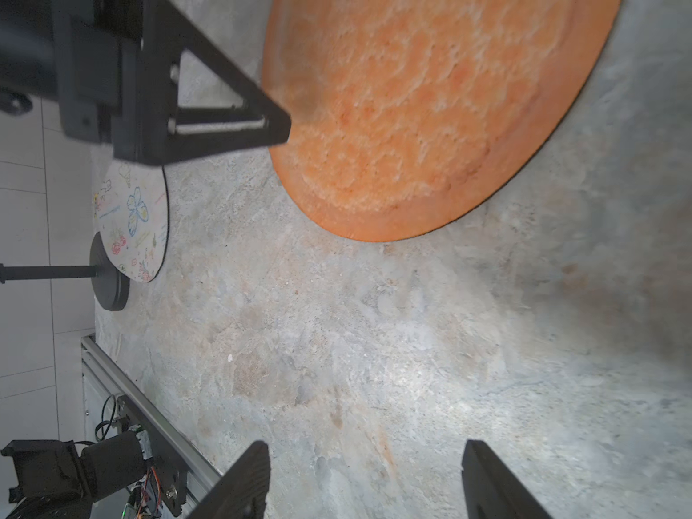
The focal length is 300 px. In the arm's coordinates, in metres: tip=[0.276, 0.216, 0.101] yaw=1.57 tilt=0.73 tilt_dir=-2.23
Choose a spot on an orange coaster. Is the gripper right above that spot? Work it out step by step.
Orange coaster: at (427, 93)
Going straight down, the gripper lands at: (460, 369)
Error right in the picture ~ -0.018 m
Error up in the picture ~ 0.143 m
Picture right, in the arm's axes = (cos(yaw), sin(yaw)) = (cos(1.57), sin(1.57)) = (0.001, 1.000)
Picture up, in the arm's axes = (-sin(yaw), cos(yaw)) = (-1.000, 0.001)
Move = error right * picture right + error up * picture up = -0.018 * (0.001, 1.000) + 0.143 * (-1.000, 0.001) = (-0.143, -0.018) m
Goal = tip + move = (0.276, 0.216) + (-0.143, -0.018) = (0.133, 0.198) m
Length of the move = sqrt((-0.143)**2 + (-0.018)**2) = 0.144 m
Lined up (within 0.02 m)? 0.144 >= 0.02, so no
